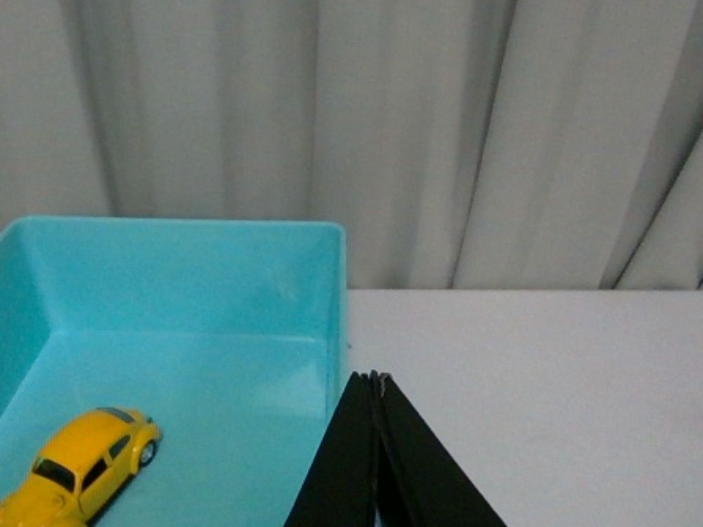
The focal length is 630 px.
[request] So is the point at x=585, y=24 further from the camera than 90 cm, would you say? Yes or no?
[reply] No.
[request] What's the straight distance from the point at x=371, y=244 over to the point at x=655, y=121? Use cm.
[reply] About 23.0 cm.
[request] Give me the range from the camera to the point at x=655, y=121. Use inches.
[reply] It's 18.4 in away.
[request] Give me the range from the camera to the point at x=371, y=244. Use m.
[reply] Roughly 0.533 m.
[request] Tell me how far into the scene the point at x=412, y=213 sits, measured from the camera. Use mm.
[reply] About 516 mm from the camera.
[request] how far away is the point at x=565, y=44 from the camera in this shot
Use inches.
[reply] 16.7 in from the camera.
